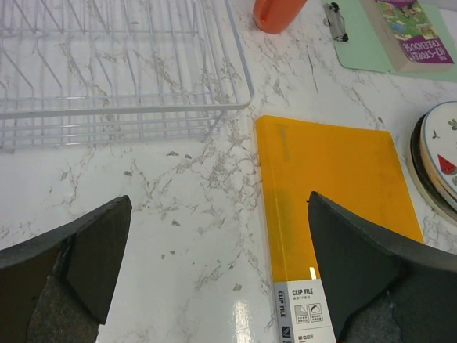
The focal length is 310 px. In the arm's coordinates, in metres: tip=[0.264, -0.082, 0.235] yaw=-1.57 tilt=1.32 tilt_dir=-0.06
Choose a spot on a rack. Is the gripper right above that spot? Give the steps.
Rack: at (93, 59)
Where the gripper would land: (175, 262)
Gap right in the image: about -0.131 m
Gap up in the image: about 0.269 m
Image right, in the arm's axes = (cos(yaw), sin(yaw)) = (cos(-1.57), sin(-1.57)) = (0.001, -1.000)
Image up, in the arm's axes = (-sin(yaw), cos(yaw)) = (1.000, 0.001)
Move = gap right * image right + gap up * image up = -0.131 * (0.001, -1.000) + 0.269 * (1.000, 0.001) = (0.269, 0.131) m
New position = tip + move = (0.264, -0.082) + (0.269, 0.131) = (0.533, 0.049) m
Distance to move = sqrt(0.269^2 + 0.131^2) = 0.299 m
Lined up (within 0.02 m)? 0.299 >= 0.02, so no
